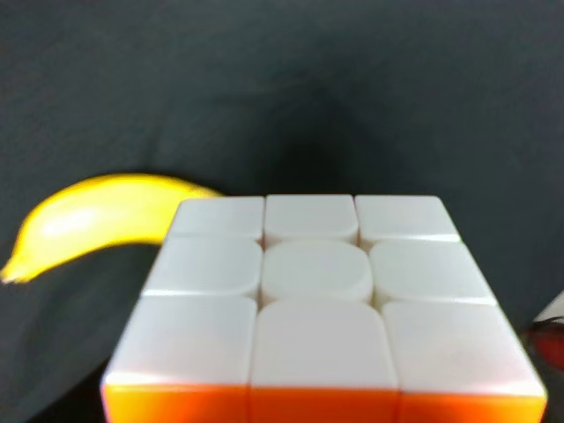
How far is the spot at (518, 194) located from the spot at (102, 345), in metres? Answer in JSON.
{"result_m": 0.307}
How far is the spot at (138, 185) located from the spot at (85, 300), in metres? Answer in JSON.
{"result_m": 0.065}
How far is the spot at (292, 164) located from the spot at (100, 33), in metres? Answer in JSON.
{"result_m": 0.127}
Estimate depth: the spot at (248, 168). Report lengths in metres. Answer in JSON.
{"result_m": 0.312}
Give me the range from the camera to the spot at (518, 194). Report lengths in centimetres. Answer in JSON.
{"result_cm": 40.3}
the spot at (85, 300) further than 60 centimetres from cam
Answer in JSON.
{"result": false}
